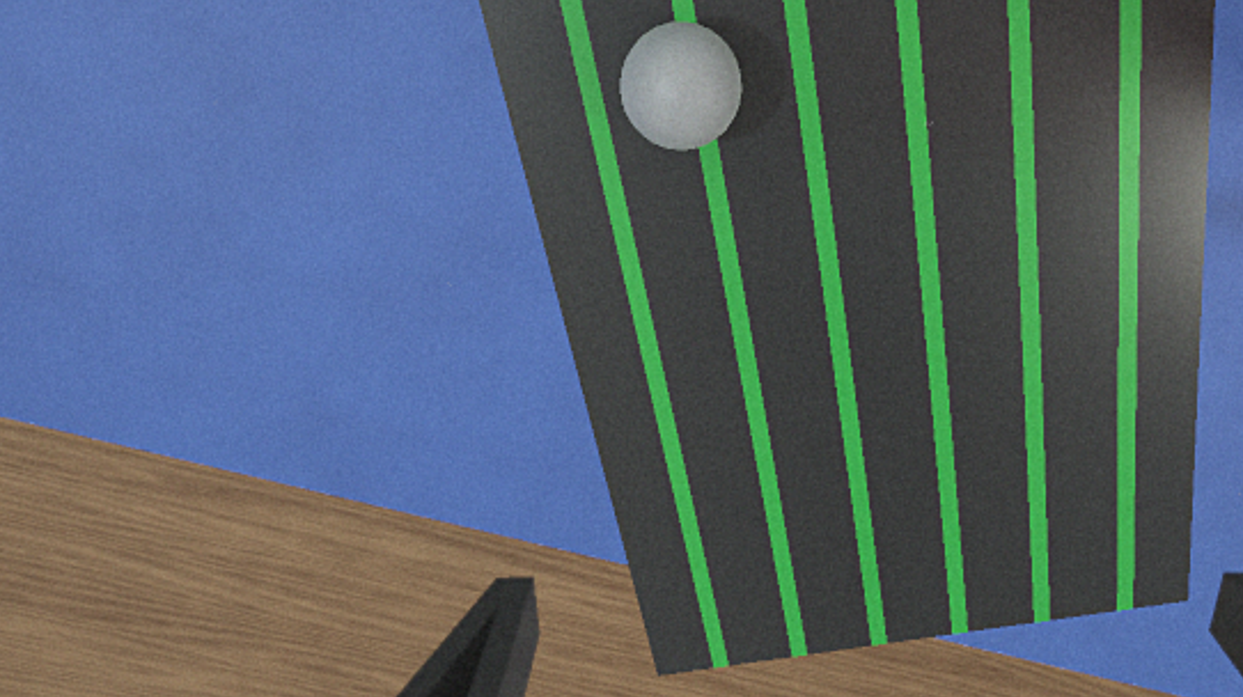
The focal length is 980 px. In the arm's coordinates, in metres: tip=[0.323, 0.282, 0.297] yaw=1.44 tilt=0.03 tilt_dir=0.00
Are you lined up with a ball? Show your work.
Ball: pixel (679, 85)
Going straight down, the gripper lands at: (765, 162)
Error right in the picture ≈ -0.032 m
Error up in the picture ≈ 0.034 m
Picture right, in the arm's axes = (cos(yaw), sin(yaw)) = (cos(1.44), sin(1.44)) = (0.130, 0.991)
Picture up, in the arm's axes = (-sin(yaw), cos(yaw)) = (-0.991, 0.130)
Move = error right · picture right + error up · picture up = -0.032 · (0.130, 0.991) + 0.034 · (-0.991, 0.130) = (-0.038, -0.027) m
New position = tip + move = (0.323, 0.282) + (-0.038, -0.027) = (0.285, 0.255) m
Length of the move = √((-0.038)² + (-0.027)²) = 0.047 m
Lined up (within 0.02 m)? 0.047 ≥ 0.02, so no
